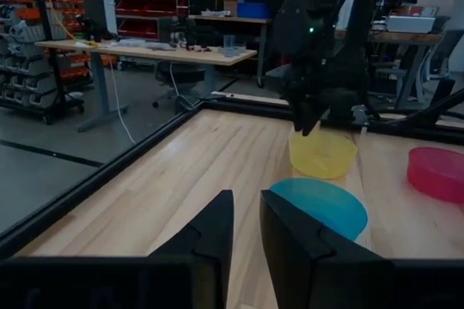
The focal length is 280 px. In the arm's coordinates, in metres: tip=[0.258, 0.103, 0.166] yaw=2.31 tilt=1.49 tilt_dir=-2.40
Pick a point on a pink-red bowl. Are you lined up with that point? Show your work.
Pink-red bowl: at (448, 175)
Where the gripper would land if lowered straight down: below the picture
Error right in the picture ≈ 0.329 m
Error up in the picture ≈ 0.279 m
Picture right, in the arm's axes = (cos(yaw), sin(yaw)) = (cos(2.31), sin(2.31)) = (-0.674, 0.739)
Picture up, in the arm's axes = (-sin(yaw), cos(yaw)) = (-0.739, -0.674)
Move = error right × picture right + error up × picture up = 0.329 × (-0.674, 0.739) + 0.279 × (-0.739, -0.674) = (-0.428, 0.055) m
Goal = tip + move = (0.258, 0.103) + (-0.428, 0.055) = (-0.170, 0.158) m
Distance to move = √((-0.428)² + 0.055²) = 0.432 m
Lined up (within 0.02 m)? 0.432 ≥ 0.02, so no
